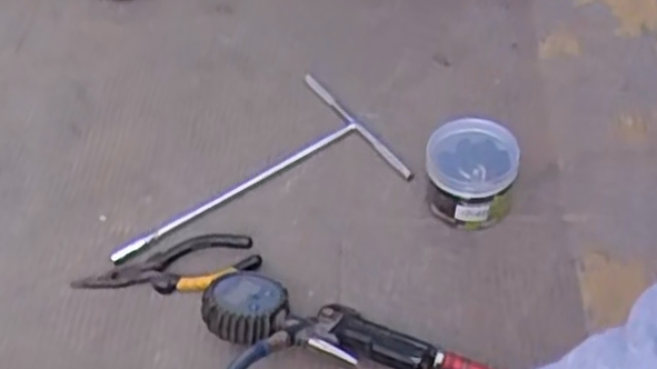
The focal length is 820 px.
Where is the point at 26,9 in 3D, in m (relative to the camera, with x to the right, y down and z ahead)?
(-0.370, -0.214, 1.014)

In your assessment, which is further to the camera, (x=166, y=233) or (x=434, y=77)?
(x=434, y=77)

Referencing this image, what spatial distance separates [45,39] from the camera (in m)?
0.98

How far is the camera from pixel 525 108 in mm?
908

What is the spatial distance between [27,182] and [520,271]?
503mm

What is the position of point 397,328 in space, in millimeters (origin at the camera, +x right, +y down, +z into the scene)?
(61, 127, 724)

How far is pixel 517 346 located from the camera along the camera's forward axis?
2.357 ft

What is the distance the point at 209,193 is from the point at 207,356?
203mm

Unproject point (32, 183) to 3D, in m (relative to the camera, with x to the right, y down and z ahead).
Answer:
(-0.304, 0.000, 0.848)

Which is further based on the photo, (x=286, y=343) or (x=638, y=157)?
(x=638, y=157)

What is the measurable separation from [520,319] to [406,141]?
0.23 metres

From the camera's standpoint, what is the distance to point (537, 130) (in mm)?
872

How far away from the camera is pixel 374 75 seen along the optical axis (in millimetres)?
935

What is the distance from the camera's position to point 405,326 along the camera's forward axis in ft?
2.38

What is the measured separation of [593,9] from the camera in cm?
102.3

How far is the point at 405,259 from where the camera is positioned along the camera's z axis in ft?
2.49

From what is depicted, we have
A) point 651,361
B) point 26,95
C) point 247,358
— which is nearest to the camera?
point 651,361

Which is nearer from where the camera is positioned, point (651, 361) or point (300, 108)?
point (651, 361)

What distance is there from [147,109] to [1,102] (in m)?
0.17

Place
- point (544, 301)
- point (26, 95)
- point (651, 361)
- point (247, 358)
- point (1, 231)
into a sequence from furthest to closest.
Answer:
point (26, 95), point (1, 231), point (544, 301), point (247, 358), point (651, 361)

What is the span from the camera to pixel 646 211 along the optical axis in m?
0.80

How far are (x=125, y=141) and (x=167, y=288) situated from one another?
197 millimetres

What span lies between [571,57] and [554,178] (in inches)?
7.77
